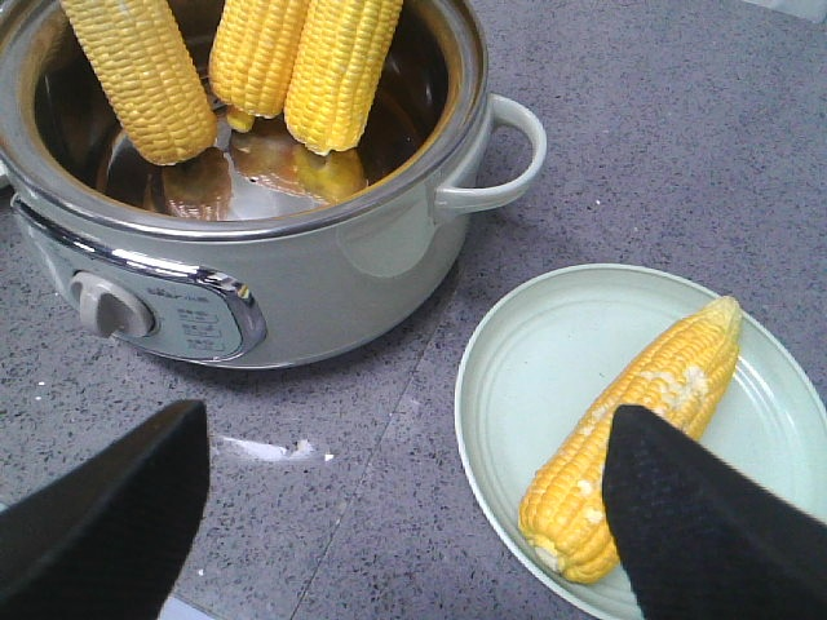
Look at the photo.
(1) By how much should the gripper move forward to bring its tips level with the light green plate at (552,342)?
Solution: Depth-wise, along the approach, the light green plate at (552,342) lies in front of the fingers by 23.8 cm.
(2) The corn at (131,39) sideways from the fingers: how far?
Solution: To be in line with the corn at (131,39), the fingertips should slide 13.8 cm left.
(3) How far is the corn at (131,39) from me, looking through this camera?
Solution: The corn at (131,39) is at a depth of 31.7 cm.
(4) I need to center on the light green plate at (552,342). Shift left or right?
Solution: To line up with the light green plate at (552,342), the gripper must shift right.
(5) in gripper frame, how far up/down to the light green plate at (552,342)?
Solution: In the tool frame, the vertical correction needed to align with the light green plate at (552,342) is 9.5 cm down.
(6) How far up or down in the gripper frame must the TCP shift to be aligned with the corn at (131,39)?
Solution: The up/down offset of the corn at (131,39) from the tool axis, in the gripper's own frame, is 7.2 cm up.
